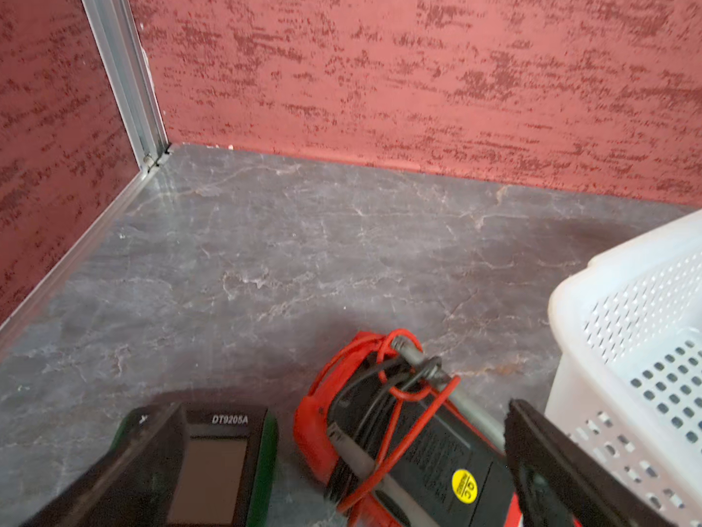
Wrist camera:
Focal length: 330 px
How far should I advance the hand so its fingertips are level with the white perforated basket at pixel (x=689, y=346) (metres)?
Roughly 0.147 m
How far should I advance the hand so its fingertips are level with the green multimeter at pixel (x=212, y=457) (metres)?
Roughly 0.041 m
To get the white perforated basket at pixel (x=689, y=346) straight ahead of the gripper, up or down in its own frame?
Down
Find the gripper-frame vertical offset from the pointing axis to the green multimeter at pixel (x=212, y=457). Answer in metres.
Down 0.088 m
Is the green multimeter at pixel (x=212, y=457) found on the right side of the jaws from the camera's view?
No
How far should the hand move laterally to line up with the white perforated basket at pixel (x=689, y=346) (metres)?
Right 0.296 m
